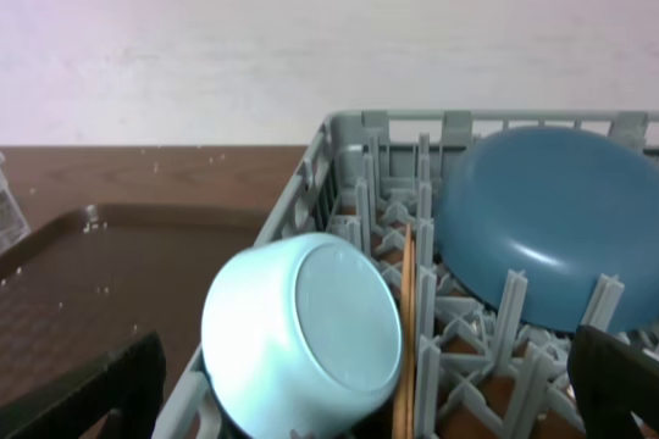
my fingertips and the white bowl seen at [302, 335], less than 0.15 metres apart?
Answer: yep
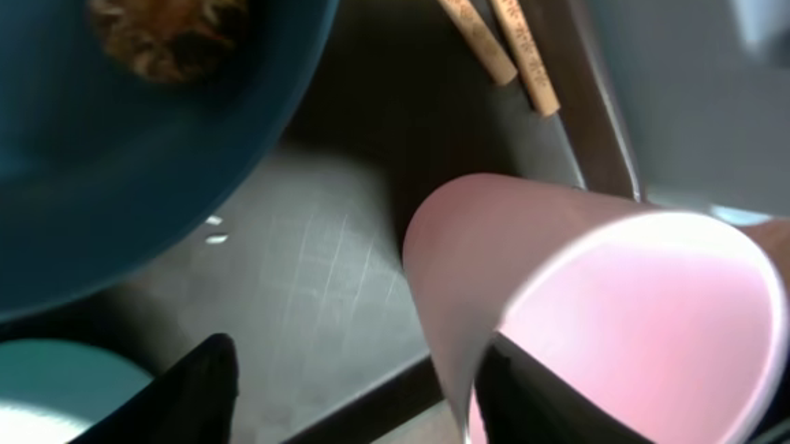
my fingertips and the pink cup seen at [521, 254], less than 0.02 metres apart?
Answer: nope
